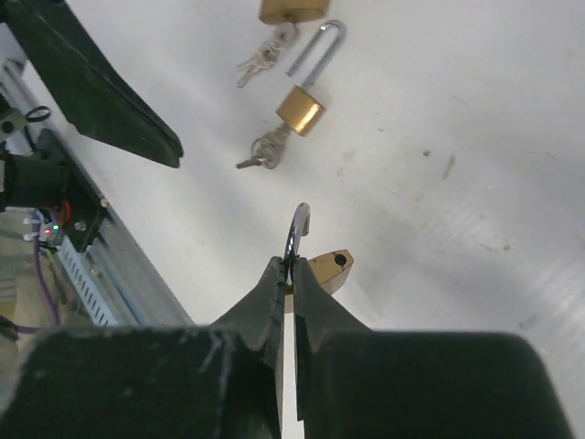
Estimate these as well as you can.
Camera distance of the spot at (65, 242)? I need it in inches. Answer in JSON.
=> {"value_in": 18.1}
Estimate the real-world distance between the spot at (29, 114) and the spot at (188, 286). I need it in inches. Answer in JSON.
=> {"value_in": 14.4}
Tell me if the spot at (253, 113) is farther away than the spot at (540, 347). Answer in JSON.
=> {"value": true}
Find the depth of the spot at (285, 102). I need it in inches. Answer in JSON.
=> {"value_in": 10.5}
